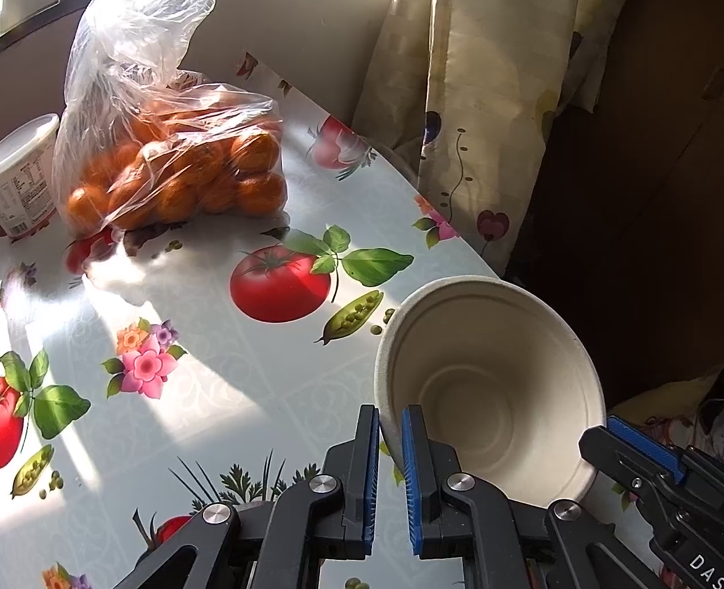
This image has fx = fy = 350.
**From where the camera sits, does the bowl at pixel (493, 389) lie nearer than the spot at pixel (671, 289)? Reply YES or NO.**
YES.

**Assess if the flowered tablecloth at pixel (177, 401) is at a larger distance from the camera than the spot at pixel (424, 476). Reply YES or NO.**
YES.

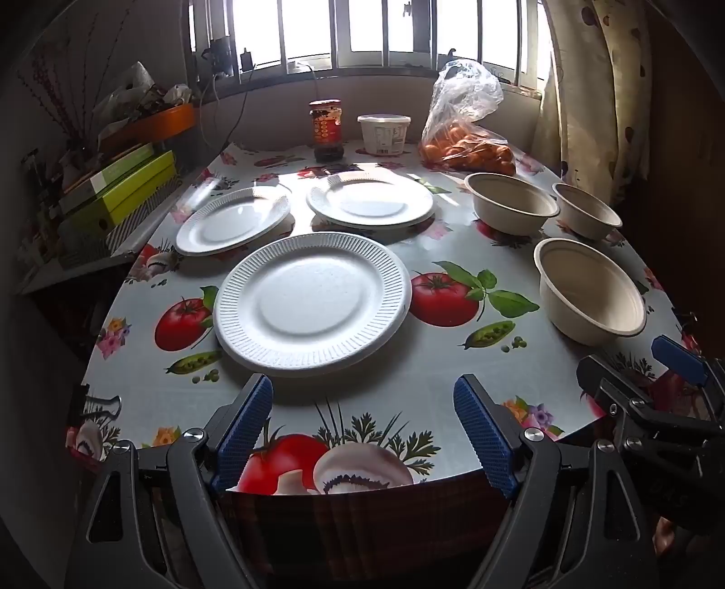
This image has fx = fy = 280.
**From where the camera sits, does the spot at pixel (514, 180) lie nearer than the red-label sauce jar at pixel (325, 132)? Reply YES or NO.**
YES.

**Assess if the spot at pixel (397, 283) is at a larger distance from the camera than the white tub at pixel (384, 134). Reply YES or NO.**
NO.

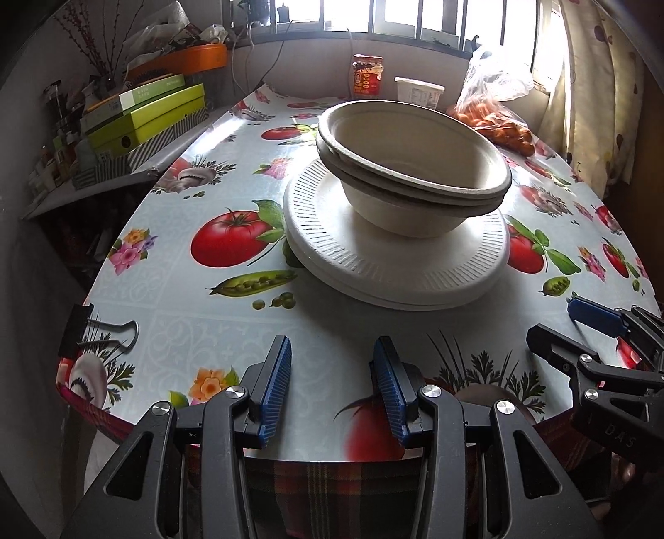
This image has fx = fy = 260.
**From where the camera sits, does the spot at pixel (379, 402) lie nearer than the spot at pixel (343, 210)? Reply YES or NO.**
YES.

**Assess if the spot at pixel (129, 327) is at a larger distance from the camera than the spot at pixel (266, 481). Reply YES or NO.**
YES.

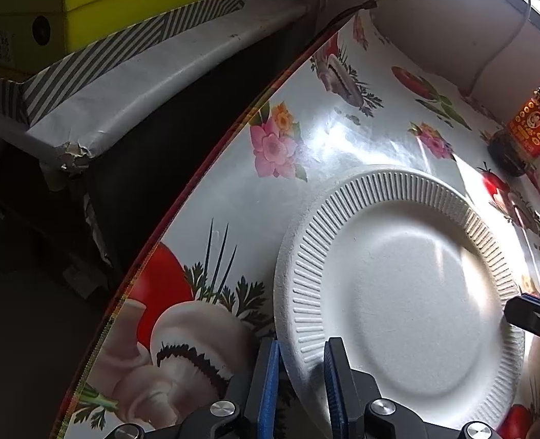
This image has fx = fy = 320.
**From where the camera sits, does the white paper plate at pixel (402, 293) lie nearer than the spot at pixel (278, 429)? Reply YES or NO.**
NO.

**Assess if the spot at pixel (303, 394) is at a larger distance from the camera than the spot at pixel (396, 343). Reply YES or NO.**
NO.

